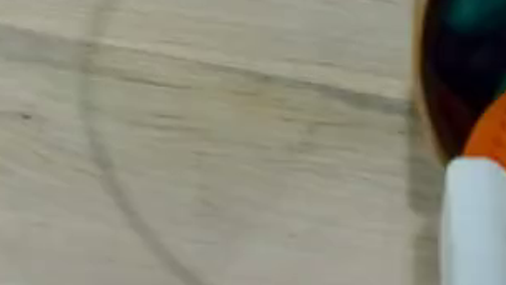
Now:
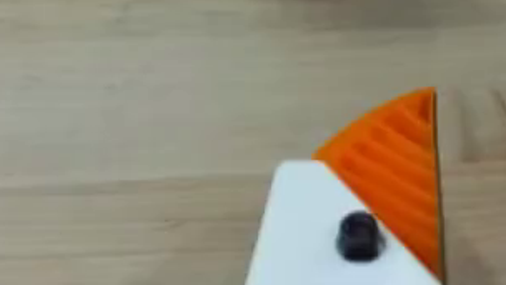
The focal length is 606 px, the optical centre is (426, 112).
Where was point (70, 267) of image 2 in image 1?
out of view
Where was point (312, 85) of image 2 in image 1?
out of view
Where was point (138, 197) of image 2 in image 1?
out of view
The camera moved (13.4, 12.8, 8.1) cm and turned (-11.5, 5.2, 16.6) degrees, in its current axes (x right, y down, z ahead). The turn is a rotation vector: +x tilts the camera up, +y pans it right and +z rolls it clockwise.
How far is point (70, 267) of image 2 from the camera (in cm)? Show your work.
Match in image 1: out of view, so can't triangulate
Estimated depth: about 19.6 cm
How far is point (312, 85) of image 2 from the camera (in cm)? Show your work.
Match in image 1: out of view, so can't triangulate
Estimated depth: about 22.9 cm
